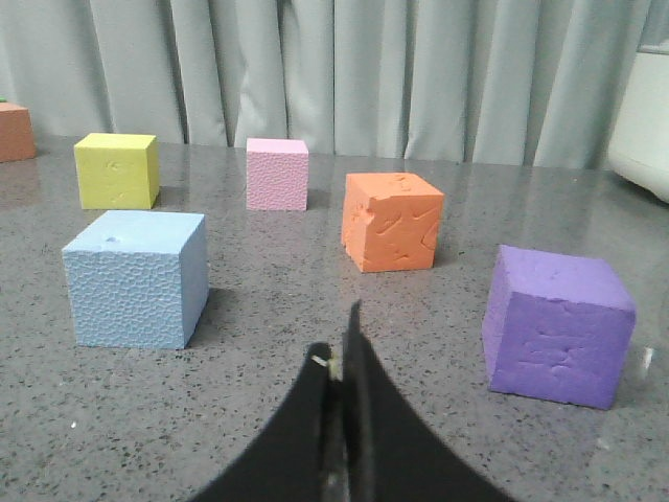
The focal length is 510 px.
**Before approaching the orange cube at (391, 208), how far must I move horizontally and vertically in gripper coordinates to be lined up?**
right 3.9 cm / down 4.1 cm

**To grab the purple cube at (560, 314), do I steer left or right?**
right

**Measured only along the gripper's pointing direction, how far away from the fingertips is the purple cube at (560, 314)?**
12.2 cm

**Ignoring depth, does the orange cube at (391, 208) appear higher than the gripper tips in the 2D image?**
yes

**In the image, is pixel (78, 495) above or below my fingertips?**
below

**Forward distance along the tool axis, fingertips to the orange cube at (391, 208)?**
26.3 cm

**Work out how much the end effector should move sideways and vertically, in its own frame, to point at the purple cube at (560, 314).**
right 10.6 cm / down 5.0 cm

